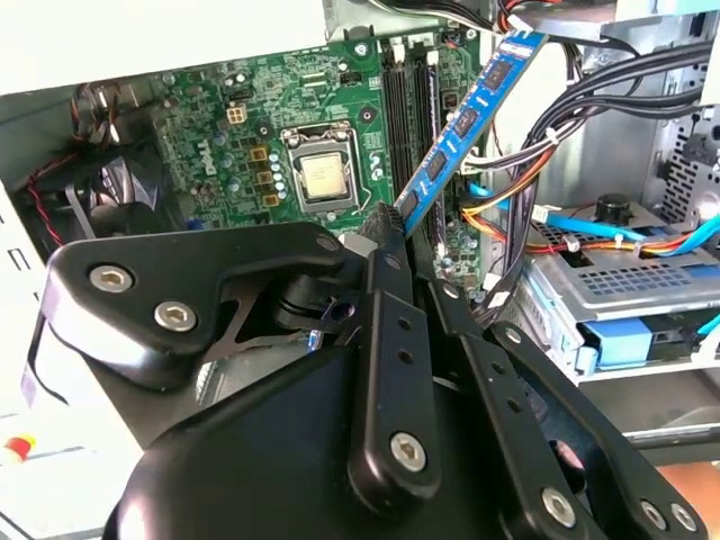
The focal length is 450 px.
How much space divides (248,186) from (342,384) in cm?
28.1

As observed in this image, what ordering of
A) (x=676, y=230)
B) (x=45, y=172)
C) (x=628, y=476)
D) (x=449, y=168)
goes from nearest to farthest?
1. (x=628, y=476)
2. (x=449, y=168)
3. (x=45, y=172)
4. (x=676, y=230)

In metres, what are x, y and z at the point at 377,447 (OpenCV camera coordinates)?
(0.003, 0.027, 0.065)

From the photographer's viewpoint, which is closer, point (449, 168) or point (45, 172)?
point (449, 168)

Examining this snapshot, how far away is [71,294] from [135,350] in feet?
0.045

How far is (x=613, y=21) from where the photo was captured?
16.4cm

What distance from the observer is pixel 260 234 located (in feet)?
0.352

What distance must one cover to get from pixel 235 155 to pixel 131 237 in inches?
10.14

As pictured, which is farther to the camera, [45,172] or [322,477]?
[45,172]

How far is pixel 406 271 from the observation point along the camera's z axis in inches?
4.98

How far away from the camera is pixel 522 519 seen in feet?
0.215

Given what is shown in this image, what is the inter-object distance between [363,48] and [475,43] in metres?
0.073

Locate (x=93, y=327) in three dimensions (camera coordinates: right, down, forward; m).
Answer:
(-0.042, 0.010, 0.070)

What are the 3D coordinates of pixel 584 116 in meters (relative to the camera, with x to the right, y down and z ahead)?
(0.134, -0.089, 0.261)

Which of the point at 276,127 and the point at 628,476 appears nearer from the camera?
the point at 628,476

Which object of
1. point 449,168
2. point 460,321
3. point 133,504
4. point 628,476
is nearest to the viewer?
point 133,504

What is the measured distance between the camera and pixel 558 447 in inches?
4.10

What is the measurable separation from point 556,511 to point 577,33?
0.630 ft

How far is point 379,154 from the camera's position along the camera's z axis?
12.91 inches

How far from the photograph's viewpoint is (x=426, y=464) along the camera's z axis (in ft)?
0.221

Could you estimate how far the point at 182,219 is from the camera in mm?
295

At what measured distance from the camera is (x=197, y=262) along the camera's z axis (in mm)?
89

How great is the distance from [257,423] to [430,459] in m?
0.027
